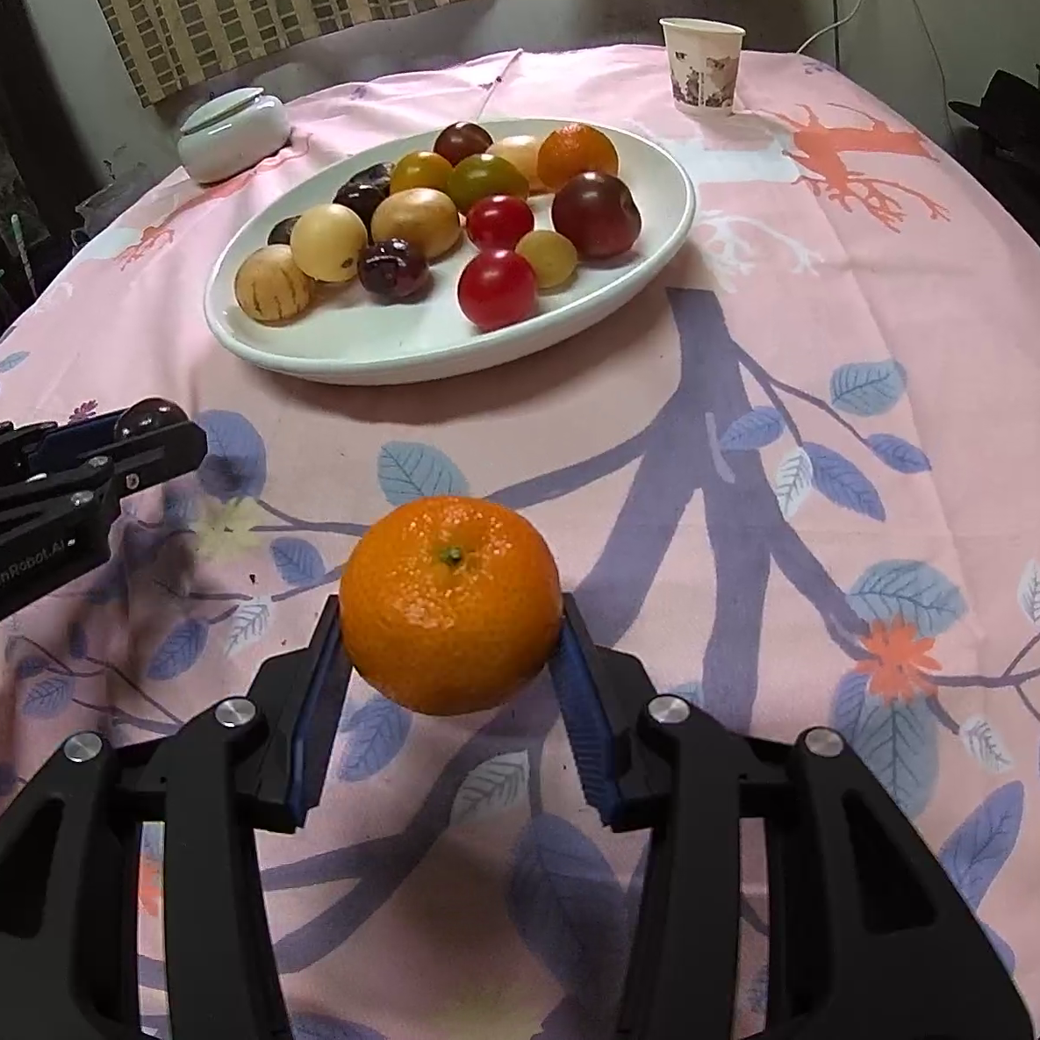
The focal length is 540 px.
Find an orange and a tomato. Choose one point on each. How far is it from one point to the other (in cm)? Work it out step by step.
Orange: pixel (448, 594), depth ≈ 9.3 cm
Tomato: pixel (497, 289), depth ≈ 20.0 cm
Gap in the image plane ≈ 9.4 cm
Depth gap = 20.0 - 9.3 = 10.7 cm
Total distance = √(gap in the image plane² + depth gap²) = √(9.4² + 10.7²) = 14.2 cm
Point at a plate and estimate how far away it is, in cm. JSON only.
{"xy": [355, 340], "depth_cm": 23.7}
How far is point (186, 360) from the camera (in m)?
0.279
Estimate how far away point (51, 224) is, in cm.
120.1
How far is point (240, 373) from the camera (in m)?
0.255
